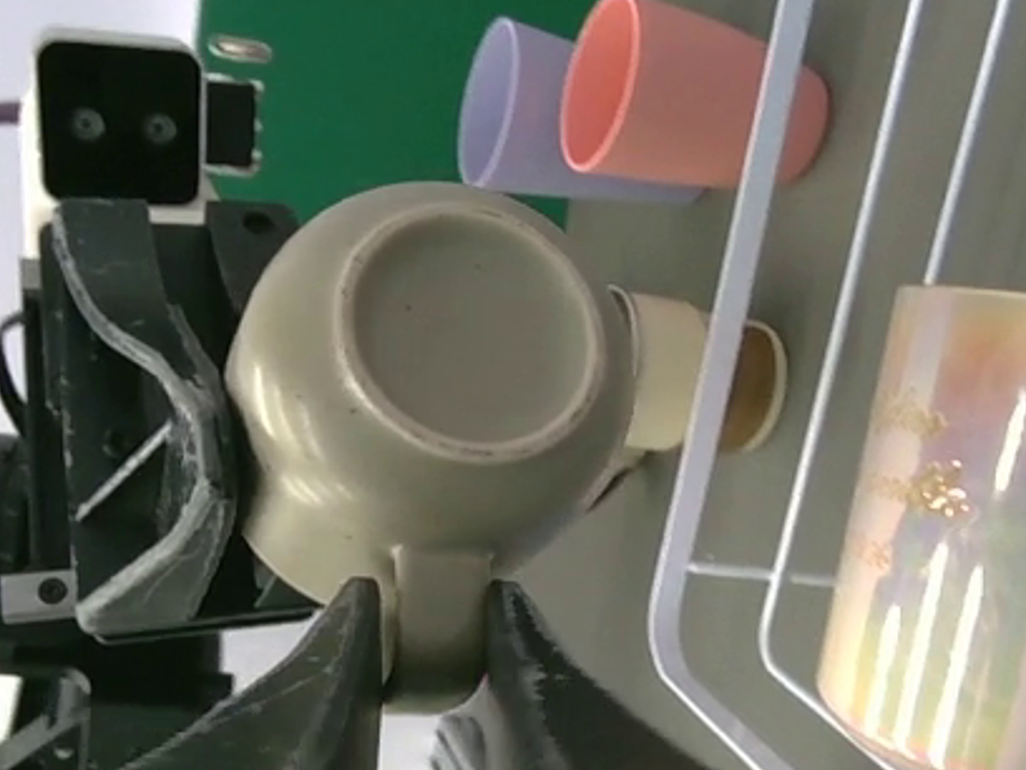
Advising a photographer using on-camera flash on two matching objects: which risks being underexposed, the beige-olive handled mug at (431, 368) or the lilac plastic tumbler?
The lilac plastic tumbler
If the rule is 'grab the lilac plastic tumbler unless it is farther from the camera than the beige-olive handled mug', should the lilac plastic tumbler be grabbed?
No
